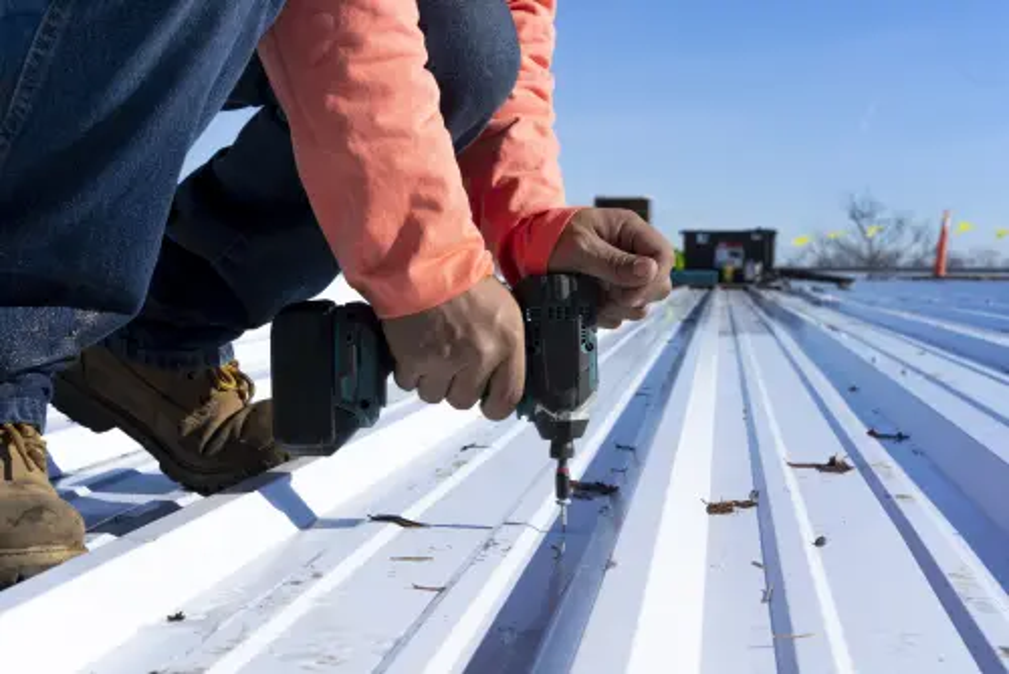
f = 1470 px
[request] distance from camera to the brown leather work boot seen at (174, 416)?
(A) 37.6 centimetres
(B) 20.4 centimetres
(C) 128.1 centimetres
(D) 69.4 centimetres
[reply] (C) 128.1 centimetres
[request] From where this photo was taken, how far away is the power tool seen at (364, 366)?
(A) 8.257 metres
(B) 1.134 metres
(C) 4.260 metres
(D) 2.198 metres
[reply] (B) 1.134 metres
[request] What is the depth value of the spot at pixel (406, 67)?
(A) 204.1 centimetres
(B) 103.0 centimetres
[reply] (B) 103.0 centimetres
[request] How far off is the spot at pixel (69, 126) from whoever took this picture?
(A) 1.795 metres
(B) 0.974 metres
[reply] (B) 0.974 metres
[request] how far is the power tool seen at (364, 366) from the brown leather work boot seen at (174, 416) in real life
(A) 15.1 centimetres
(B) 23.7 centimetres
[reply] (B) 23.7 centimetres
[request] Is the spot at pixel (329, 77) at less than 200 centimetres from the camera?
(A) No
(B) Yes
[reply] (B) Yes
